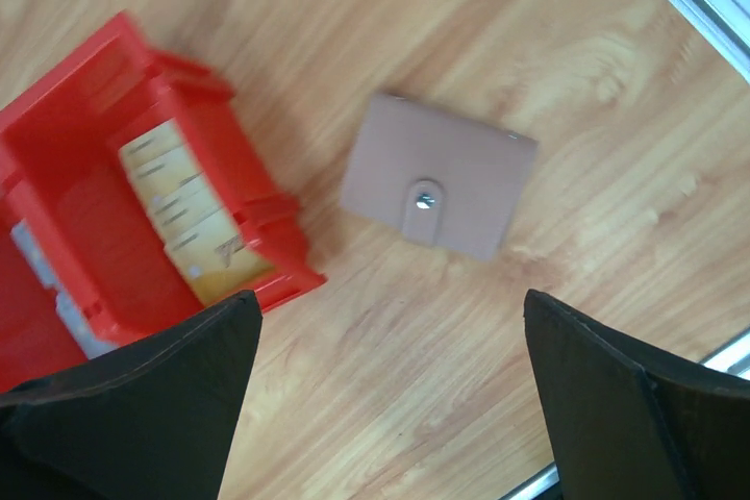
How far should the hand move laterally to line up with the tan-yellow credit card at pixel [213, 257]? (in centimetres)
12.4 centimetres to the left.

